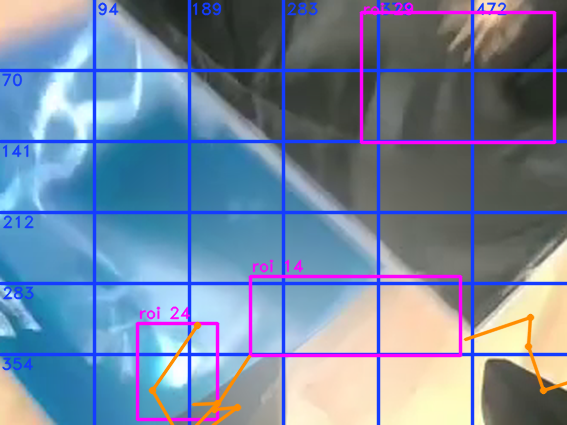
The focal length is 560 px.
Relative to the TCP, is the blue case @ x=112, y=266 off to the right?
nope
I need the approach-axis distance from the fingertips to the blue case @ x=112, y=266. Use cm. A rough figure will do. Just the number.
10
